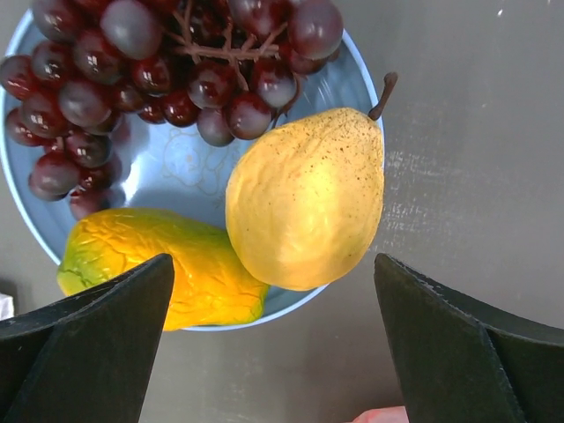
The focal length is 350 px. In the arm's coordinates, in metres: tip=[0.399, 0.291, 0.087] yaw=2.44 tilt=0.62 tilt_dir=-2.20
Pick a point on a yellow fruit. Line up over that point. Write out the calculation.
Yellow fruit: at (304, 203)
Where the gripper would land: (273, 261)
Error right in the image ≈ 0.013 m
Error up in the image ≈ 0.028 m
Image right, in the arm's axes = (cos(yaw), sin(yaw)) = (cos(2.44), sin(2.44)) = (-0.764, 0.645)
Image up, in the arm's axes = (-sin(yaw), cos(yaw)) = (-0.645, -0.764)
Move = error right * image right + error up * image up = 0.013 * (-0.764, 0.645) + 0.028 * (-0.645, -0.764) = (-0.028, -0.013) m
Goal = tip + move = (0.399, 0.291) + (-0.028, -0.013) = (0.371, 0.278) m
Length of the move = sqrt((-0.028)^2 + (-0.013)^2) = 0.031 m
Lined up before the move (within 0.02 m)? 0.031 >= 0.02, so no
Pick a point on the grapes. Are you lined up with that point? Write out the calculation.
Grapes: at (133, 71)
Where the gripper would land: (273, 261)
Error right in the image ≈ -0.059 m
Error up in the image ≈ 0.078 m
Image right, in the arm's axes = (cos(yaw), sin(yaw)) = (cos(2.44), sin(2.44)) = (-0.764, 0.645)
Image up, in the arm's axes = (-sin(yaw), cos(yaw)) = (-0.645, -0.764)
Move = error right * image right + error up * image up = -0.059 * (-0.764, 0.645) + 0.078 * (-0.645, -0.764) = (-0.005, -0.098) m
Goal = tip + move = (0.399, 0.291) + (-0.005, -0.098) = (0.394, 0.193) m
Length of the move = sqrt((-0.005)^2 + (-0.098)^2) = 0.098 m
Lined up (within 0.02 m)? 0.098 >= 0.02, so no
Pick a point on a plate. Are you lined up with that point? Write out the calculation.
Plate: at (189, 168)
Where the gripper would land: (273, 261)
Error right in the image ≈ -0.054 m
Error up in the image ≈ 0.032 m
Image right, in the arm's axes = (cos(yaw), sin(yaw)) = (cos(2.44), sin(2.44)) = (-0.764, 0.645)
Image up, in the arm's axes = (-sin(yaw), cos(yaw)) = (-0.645, -0.764)
Move = error right * image right + error up * image up = -0.054 * (-0.764, 0.645) + 0.032 * (-0.645, -0.764) = (0.021, -0.059) m
Goal = tip + move = (0.399, 0.291) + (0.021, -0.059) = (0.420, 0.232) m
Length of the move = sqrt(0.021^2 + (-0.059)^2) = 0.063 m
Lined up (within 0.02 m)? 0.063 >= 0.02, so no
